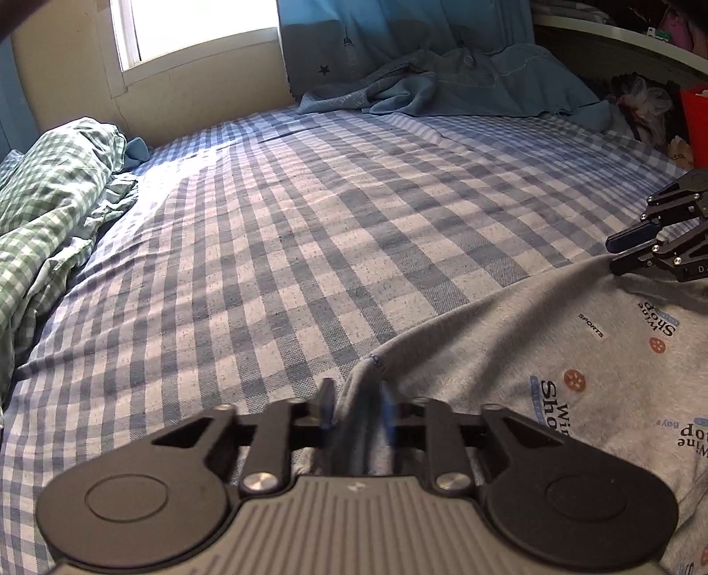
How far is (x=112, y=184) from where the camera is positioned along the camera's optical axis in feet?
1.439

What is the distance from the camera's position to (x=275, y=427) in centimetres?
8.0

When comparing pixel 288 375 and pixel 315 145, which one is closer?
pixel 288 375

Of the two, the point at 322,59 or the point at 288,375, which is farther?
the point at 322,59

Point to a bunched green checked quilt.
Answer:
(49, 199)

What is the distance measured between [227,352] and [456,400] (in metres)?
0.152

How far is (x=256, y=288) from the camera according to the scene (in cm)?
25.6

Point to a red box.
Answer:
(695, 120)

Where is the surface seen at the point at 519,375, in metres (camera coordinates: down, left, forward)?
(0.039, -0.091, 0.165)

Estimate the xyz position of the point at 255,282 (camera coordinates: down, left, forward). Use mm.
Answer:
(-19, 84, 262)

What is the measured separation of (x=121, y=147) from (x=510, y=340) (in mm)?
693

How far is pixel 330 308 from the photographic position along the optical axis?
23.2 centimetres

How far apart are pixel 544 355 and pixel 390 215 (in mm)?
206

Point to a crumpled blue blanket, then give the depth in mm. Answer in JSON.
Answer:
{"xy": [443, 84], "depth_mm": 741}

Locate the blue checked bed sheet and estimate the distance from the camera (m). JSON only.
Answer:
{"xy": [310, 221], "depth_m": 0.324}

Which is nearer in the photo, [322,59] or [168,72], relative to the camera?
[168,72]

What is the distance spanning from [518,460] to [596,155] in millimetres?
700

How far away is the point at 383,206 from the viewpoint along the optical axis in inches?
13.14

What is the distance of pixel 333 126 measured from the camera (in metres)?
0.618

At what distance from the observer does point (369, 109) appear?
0.685m

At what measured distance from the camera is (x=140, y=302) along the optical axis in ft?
0.849
